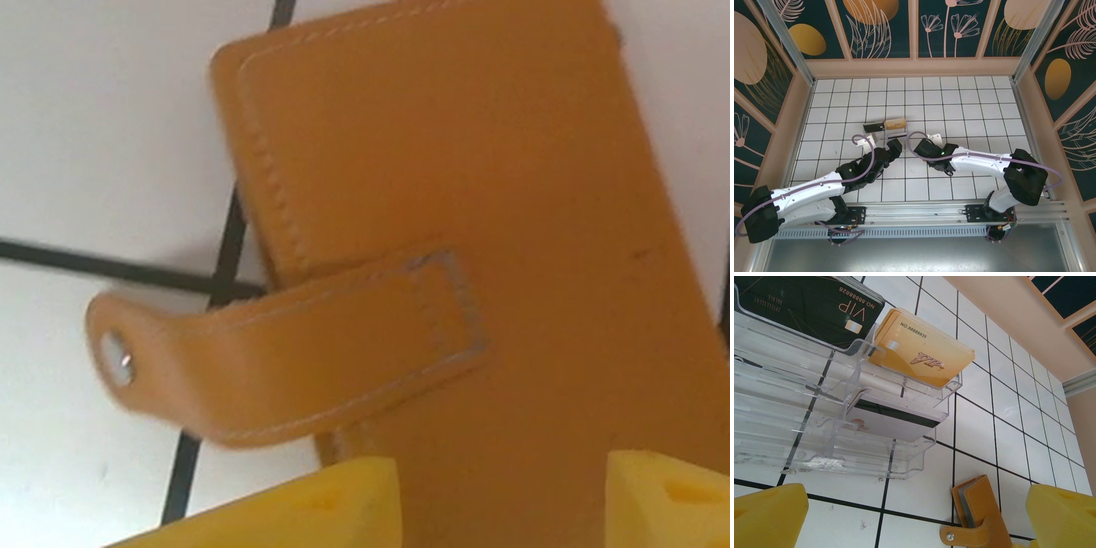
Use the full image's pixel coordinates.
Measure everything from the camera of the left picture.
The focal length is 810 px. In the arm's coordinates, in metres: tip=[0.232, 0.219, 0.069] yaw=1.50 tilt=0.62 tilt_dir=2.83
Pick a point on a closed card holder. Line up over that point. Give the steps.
Closed card holder: at (467, 192)
Spot straight below the gripper: (463, 444)
Gap right in the picture ≈ 0.002 m
Gap up in the picture ≈ 0.042 m
Picture right, in the arm's axes = (cos(yaw), sin(yaw)) = (cos(1.50), sin(1.50)) = (0.071, 0.997)
Picture up, in the arm's axes = (-sin(yaw), cos(yaw)) = (-0.997, 0.071)
Move = gap right × picture right + gap up × picture up = 0.002 × (0.071, 0.997) + 0.042 × (-0.997, 0.071) = (-0.042, 0.005) m
New position = tip + move = (0.232, 0.219) + (-0.042, 0.005) = (0.190, 0.224) m
Distance to move = √((-0.042)² + 0.005²) = 0.042 m
Lined up to begin with (within 0.02 m)? 0.042 ≥ 0.02, so no
